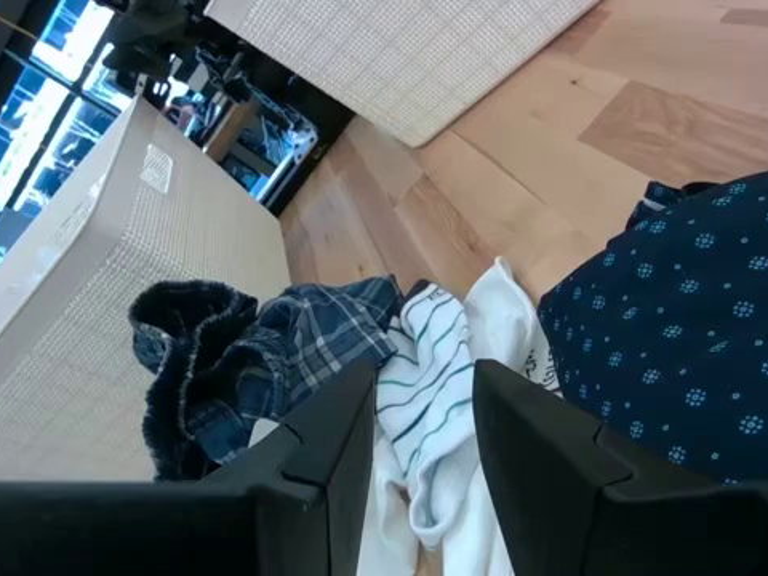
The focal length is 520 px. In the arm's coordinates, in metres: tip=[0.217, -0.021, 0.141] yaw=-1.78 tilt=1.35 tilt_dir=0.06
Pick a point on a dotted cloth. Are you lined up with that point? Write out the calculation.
Dotted cloth: at (714, 325)
Where the gripper would land if lowered vertically: (738, 567)
Gap right in the image ≈ 0.043 m (as if seen from straight overhead; perspective puts the point's pixel left of the landing spot)
Gap up in the image ≈ 0.034 m
Image right, in the arm's axes = (cos(yaw), sin(yaw)) = (cos(-1.78), sin(-1.78)) = (-0.208, -0.978)
Image up, in the arm's axes = (-sin(yaw), cos(yaw)) = (0.978, -0.208)
Move = gap right · image right + gap up · image up = 0.043 · (-0.208, -0.978) + 0.034 · (0.978, -0.208) = (0.024, -0.049) m
New position = tip + move = (0.217, -0.021) + (0.024, -0.049) = (0.241, -0.070) m
Distance to move = √(0.024² + (-0.049)²) = 0.055 m
Lined up (within 0.02 m)? 0.055 ≥ 0.02, so no
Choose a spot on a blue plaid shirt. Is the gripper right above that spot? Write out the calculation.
Blue plaid shirt: at (240, 360)
Where the gripper would land if lowered vertically: (738, 567)
Gap right in the image ≈ -0.161 m
Gap up in the image ≈ 0.131 m
Image right, in the arm's axes = (cos(yaw), sin(yaw)) = (cos(-1.78), sin(-1.78)) = (-0.208, -0.978)
Image up, in the arm's axes = (-sin(yaw), cos(yaw)) = (0.978, -0.208)
Move = gap right · image right + gap up · image up = -0.161 · (-0.208, -0.978) + 0.131 · (0.978, -0.208) = (0.162, 0.130) m
New position = tip + move = (0.217, -0.021) + (0.162, 0.130) = (0.379, 0.109) m
Distance to move = √(0.162² + 0.130²) = 0.208 m
Lined up (within 0.02 m)? 0.208 ≥ 0.02, so no
